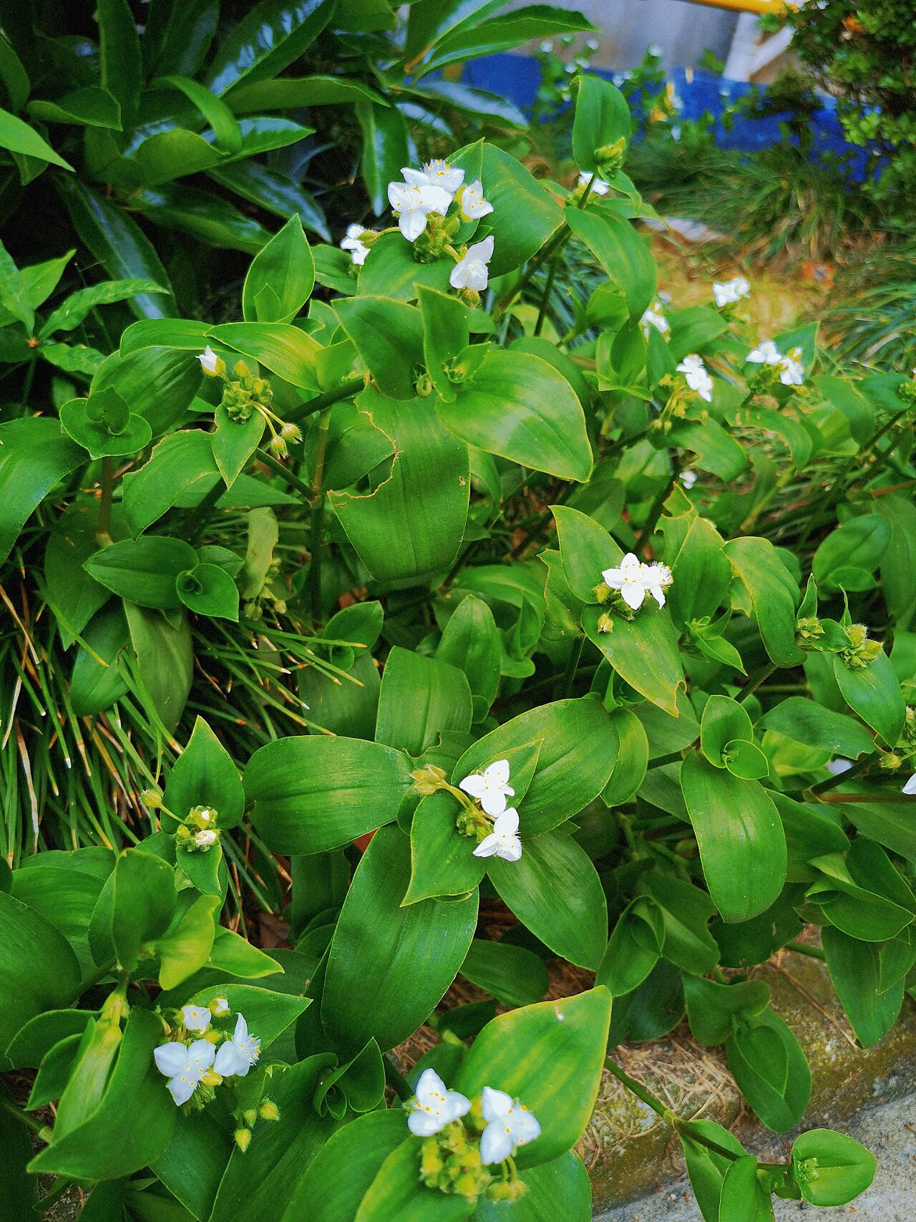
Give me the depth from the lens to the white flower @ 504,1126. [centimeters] I'd estimate 32.8 cm.
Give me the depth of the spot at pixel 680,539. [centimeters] I'd estimate 44.8 cm.
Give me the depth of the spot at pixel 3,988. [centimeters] I'd estimate 35.2 cm.
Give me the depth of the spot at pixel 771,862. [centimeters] I'd estimate 42.2 cm.
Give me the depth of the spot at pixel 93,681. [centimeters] I'd estimate 44.7 cm.
